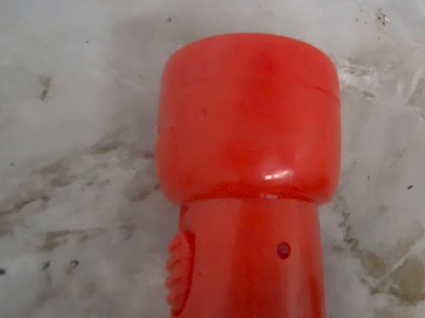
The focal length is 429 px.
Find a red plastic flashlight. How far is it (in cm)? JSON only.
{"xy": [246, 286], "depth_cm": 8.7}
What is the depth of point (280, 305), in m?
0.09
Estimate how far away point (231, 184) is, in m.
0.09
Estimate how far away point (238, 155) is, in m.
0.09
